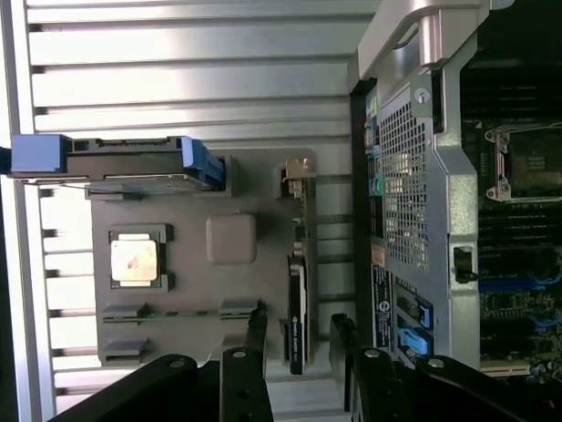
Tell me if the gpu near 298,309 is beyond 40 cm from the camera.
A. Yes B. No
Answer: B
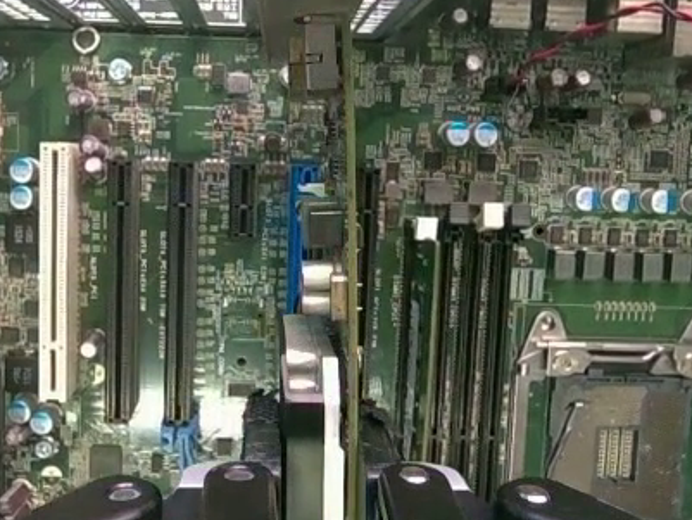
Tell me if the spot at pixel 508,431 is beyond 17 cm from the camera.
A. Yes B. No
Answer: A
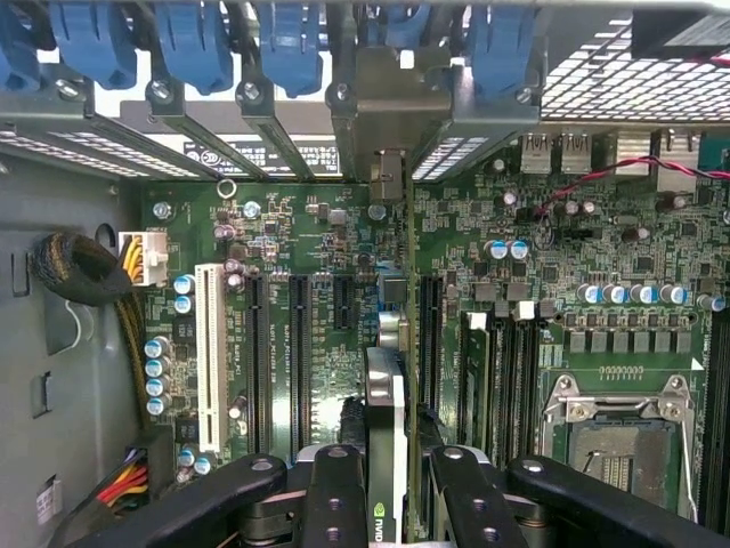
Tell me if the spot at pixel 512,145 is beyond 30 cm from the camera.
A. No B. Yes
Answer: A
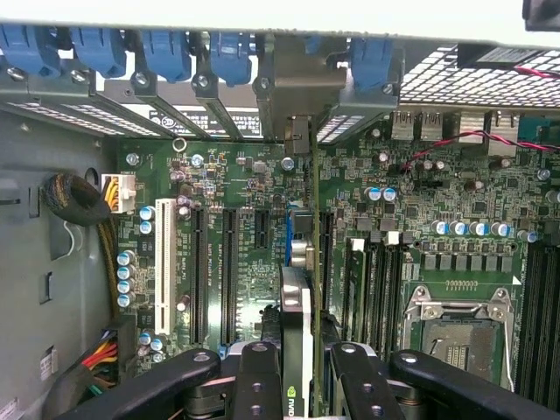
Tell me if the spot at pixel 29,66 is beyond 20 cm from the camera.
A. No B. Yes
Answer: A
